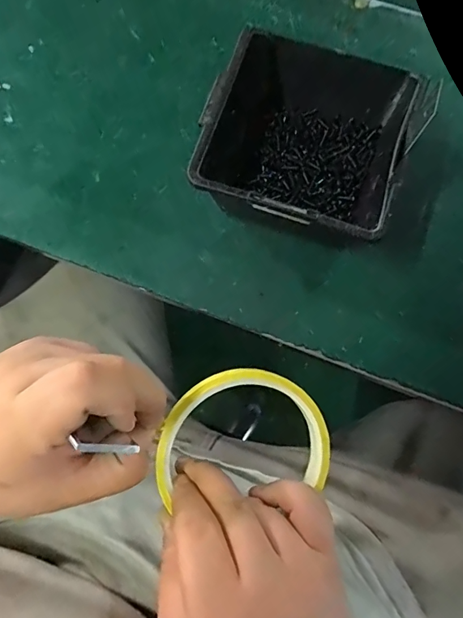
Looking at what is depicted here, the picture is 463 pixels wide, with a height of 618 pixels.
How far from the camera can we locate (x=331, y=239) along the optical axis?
0.306 meters

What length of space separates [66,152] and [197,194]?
0.346ft

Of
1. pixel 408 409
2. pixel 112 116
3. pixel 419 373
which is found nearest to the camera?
pixel 419 373

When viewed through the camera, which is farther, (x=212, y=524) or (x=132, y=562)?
(x=132, y=562)

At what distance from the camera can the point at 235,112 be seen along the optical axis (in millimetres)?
306

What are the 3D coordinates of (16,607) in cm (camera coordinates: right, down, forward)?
(-10.1, 14.0, 20.8)

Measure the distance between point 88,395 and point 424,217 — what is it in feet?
0.849

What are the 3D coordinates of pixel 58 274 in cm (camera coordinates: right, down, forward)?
(-18.6, -3.7, 47.6)

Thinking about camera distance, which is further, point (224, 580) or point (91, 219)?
point (91, 219)

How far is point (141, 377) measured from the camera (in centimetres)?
20.6

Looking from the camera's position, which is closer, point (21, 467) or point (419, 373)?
point (21, 467)

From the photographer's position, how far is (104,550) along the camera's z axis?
260 millimetres

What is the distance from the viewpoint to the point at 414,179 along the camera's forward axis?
316 millimetres

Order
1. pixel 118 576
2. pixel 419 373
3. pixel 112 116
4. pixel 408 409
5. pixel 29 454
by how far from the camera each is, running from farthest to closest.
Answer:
pixel 408 409 > pixel 112 116 > pixel 419 373 > pixel 118 576 > pixel 29 454

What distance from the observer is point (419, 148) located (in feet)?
1.044

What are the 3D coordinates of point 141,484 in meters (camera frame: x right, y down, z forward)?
(-0.058, 0.113, 0.286)

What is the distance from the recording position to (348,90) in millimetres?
306

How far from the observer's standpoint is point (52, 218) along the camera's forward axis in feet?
1.030

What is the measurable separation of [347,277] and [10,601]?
0.261 m

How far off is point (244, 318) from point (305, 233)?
0.239 ft

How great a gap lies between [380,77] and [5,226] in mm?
278

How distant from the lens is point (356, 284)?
302 millimetres

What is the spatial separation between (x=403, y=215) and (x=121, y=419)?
0.779ft
